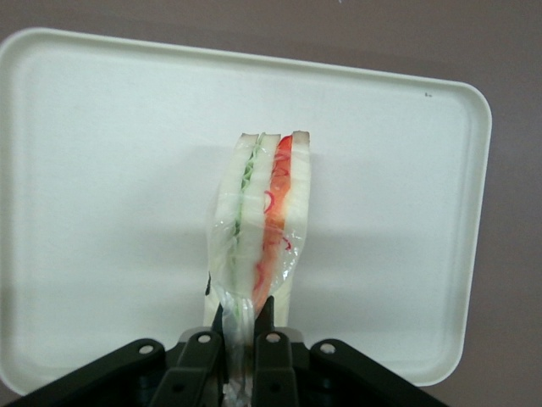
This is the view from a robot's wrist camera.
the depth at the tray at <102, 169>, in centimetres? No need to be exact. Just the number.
24
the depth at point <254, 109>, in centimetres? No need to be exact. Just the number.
26
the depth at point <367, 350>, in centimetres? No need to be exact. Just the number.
29
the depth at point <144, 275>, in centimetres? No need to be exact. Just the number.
26
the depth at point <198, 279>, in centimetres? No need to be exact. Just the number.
26
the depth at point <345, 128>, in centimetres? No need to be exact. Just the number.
27
